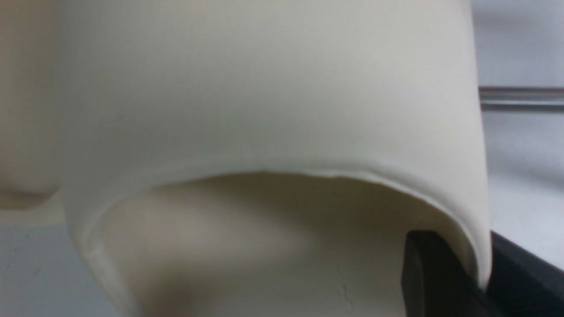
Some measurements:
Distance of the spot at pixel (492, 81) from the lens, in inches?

9.1 in

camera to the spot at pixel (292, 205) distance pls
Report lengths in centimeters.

14.7 cm

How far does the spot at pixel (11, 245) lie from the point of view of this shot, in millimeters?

254 mm

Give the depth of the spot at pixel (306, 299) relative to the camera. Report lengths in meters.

0.150 m

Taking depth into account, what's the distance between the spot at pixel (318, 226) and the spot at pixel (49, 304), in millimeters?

195 mm

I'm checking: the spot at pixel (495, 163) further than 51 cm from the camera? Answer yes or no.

no

